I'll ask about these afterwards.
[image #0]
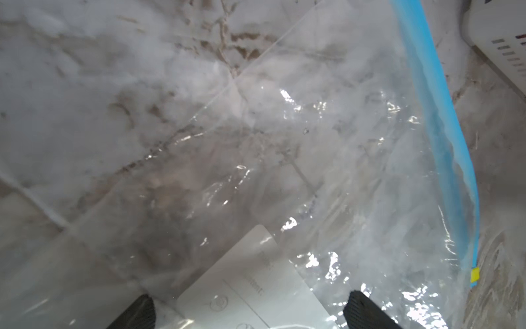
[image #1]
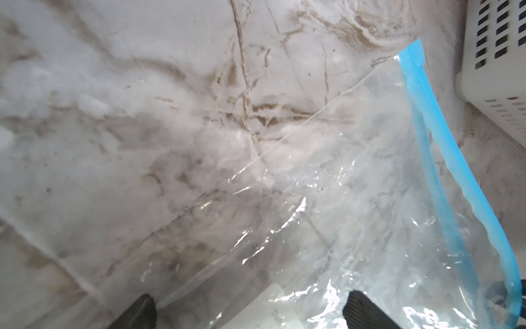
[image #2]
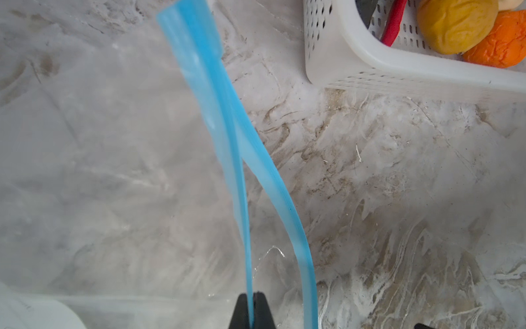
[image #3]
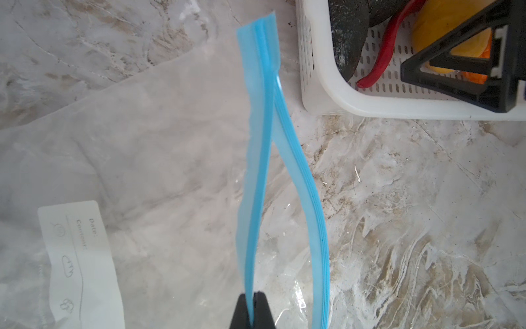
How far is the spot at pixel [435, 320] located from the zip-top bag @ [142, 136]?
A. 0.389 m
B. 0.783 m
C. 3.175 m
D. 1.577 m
A
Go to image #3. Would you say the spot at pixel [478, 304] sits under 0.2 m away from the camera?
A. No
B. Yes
A
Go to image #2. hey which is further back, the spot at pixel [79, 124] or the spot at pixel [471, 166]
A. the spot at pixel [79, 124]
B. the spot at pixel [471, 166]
B
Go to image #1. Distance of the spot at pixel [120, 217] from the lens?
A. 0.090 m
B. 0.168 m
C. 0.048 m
A
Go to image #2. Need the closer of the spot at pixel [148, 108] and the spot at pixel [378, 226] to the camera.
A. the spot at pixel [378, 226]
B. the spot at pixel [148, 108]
B
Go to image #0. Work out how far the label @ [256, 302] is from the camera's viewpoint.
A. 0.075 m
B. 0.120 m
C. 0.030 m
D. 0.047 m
B
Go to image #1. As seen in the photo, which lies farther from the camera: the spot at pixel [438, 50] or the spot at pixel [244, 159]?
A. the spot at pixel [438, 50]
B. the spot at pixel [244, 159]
A
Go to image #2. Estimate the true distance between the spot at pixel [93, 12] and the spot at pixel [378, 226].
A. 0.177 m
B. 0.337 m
B
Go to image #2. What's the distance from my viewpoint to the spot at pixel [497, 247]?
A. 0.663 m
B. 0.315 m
B
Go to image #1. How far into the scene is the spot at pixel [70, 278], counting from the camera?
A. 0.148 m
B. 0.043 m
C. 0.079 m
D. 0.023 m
C
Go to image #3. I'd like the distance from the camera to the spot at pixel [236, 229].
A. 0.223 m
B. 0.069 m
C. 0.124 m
A
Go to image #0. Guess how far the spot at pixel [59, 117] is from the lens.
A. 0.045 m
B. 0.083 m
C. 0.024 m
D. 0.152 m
B
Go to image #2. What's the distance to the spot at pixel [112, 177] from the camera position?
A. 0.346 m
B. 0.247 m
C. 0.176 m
C
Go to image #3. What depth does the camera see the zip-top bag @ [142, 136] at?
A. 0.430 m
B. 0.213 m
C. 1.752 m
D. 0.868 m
B
